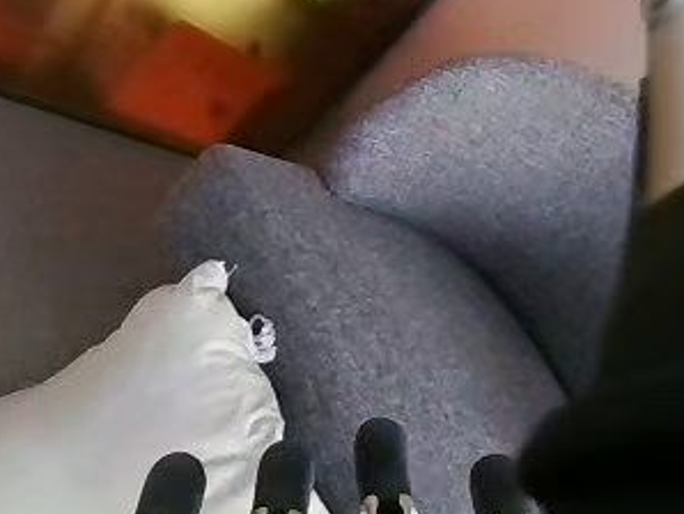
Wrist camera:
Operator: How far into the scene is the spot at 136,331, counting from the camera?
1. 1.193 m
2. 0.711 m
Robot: 2
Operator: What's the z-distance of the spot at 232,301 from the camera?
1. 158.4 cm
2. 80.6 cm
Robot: 2
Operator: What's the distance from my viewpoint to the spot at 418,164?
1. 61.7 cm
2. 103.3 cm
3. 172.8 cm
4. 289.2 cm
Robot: 2
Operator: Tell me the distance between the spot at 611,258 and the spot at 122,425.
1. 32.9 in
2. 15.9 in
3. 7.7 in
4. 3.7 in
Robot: 1
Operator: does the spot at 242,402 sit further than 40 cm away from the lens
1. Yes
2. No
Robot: 1
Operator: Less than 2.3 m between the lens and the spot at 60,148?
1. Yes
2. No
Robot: 1
